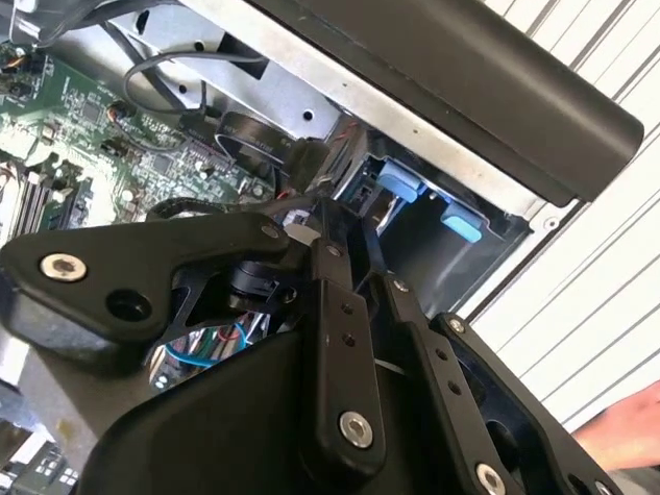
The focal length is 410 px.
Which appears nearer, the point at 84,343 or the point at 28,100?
the point at 84,343

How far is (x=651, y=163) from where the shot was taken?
292 millimetres

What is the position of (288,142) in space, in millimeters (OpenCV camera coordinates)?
(-12, -30, 116)

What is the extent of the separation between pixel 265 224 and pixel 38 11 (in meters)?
0.12

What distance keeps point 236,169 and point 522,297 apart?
0.26 metres

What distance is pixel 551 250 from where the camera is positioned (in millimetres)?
330

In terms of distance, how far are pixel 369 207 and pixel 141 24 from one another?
14.2 cm

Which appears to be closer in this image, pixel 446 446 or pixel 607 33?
pixel 446 446

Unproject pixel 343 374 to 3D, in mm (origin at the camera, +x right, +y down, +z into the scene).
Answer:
(2, 23, 75)

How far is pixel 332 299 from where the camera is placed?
9.5 cm

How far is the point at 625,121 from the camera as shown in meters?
0.14

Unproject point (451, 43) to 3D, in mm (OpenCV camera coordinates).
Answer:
(38, -63, 126)

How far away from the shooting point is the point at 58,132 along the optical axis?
12.01 inches

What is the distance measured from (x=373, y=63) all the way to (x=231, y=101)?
0.624 feet

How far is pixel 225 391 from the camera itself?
0.229 ft

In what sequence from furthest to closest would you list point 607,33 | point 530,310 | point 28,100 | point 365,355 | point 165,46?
1. point 530,310
2. point 28,100
3. point 607,33
4. point 165,46
5. point 365,355

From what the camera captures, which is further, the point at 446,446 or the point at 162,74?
the point at 162,74

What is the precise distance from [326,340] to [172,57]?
180 millimetres

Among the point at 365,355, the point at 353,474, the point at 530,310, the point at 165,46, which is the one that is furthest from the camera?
the point at 530,310

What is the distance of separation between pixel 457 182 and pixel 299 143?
0.07 meters

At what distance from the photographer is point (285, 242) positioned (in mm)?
112

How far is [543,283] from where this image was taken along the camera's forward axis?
0.34m

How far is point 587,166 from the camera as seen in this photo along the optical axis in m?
0.14
